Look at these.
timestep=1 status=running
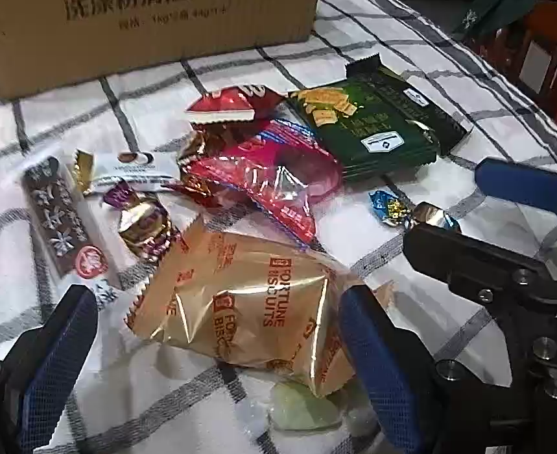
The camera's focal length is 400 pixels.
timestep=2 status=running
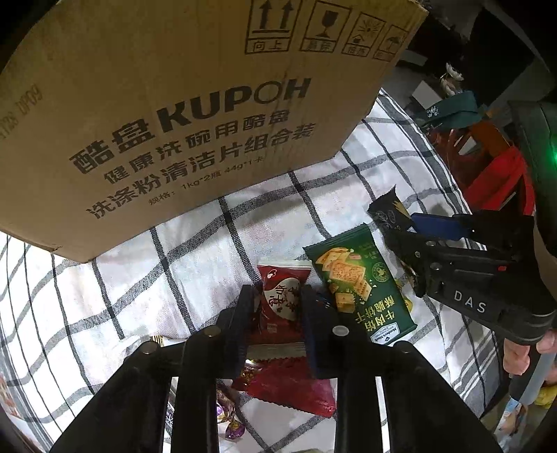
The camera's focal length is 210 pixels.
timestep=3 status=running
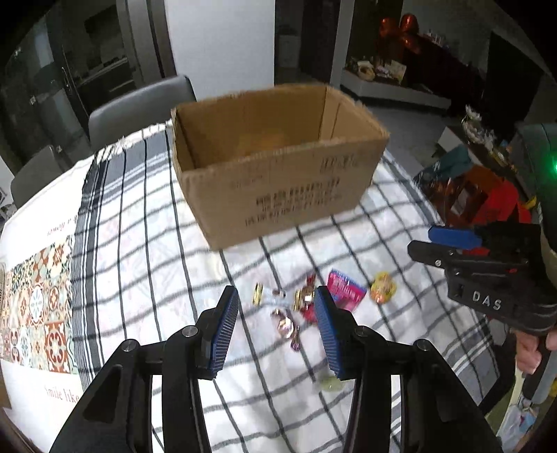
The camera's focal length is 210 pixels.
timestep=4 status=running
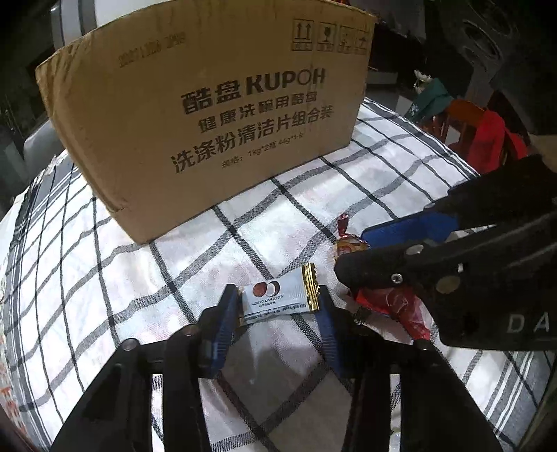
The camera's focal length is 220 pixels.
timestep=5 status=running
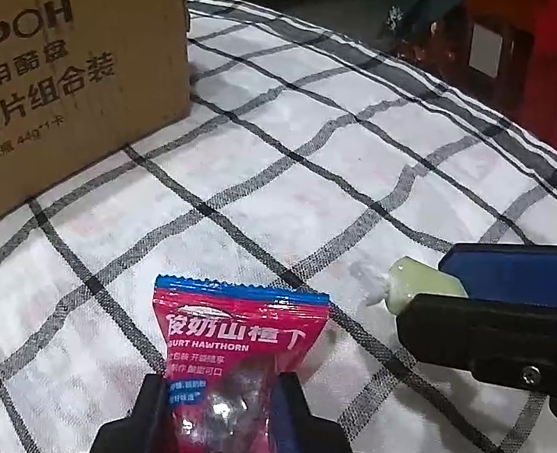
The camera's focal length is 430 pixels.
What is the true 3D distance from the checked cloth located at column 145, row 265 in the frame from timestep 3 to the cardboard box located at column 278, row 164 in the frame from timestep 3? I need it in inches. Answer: 10 inches
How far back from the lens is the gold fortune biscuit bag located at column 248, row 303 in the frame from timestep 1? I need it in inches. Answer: 5 inches
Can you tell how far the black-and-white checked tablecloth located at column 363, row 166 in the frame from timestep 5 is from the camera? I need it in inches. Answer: 9 inches
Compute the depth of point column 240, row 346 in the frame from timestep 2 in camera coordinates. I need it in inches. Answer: 3 inches
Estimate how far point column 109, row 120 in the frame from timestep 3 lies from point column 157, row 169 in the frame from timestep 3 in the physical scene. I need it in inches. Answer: 13 inches
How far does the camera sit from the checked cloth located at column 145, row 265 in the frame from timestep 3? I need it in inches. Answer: 11 inches
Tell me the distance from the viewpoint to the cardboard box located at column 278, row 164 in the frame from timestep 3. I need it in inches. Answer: 7 inches
